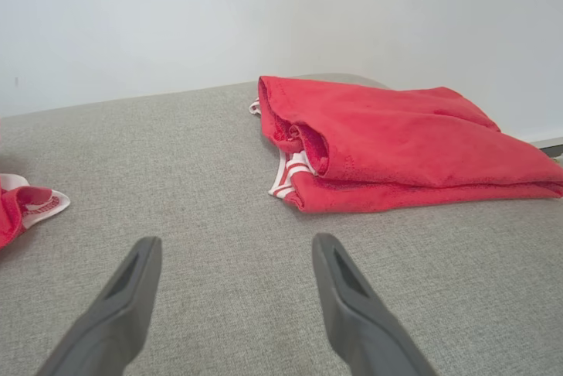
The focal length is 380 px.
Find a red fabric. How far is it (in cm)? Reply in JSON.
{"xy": [405, 148], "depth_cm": 26.7}
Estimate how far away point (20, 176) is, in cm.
29.2
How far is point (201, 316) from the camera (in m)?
0.196
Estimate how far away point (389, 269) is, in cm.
21.7
